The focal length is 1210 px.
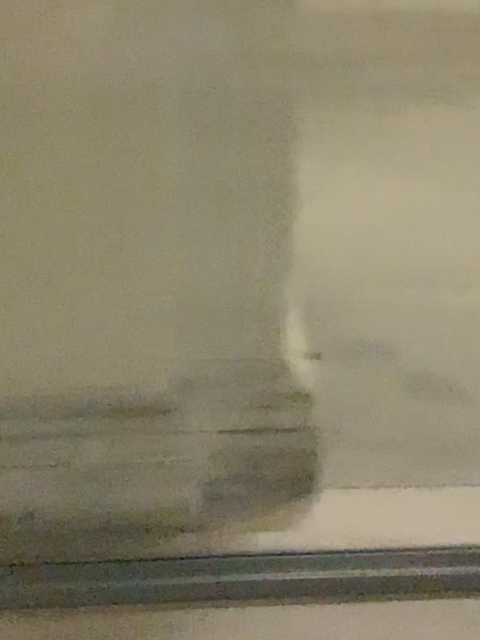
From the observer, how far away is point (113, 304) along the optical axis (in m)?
2.17

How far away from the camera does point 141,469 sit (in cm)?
229

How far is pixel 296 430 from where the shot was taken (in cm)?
239

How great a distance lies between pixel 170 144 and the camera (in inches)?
80.8

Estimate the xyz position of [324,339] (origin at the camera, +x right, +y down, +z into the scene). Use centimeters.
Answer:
(21, 4, 295)

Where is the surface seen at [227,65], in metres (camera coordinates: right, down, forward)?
(-0.02, -0.43, 2.03)

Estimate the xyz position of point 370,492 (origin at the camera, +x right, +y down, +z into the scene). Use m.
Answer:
(0.26, 0.34, 2.40)

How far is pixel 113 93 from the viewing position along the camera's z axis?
6.49ft

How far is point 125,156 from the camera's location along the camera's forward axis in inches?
80.2

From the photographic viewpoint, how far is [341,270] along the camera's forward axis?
10.7ft

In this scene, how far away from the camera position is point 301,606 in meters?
2.09

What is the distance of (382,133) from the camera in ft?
13.7
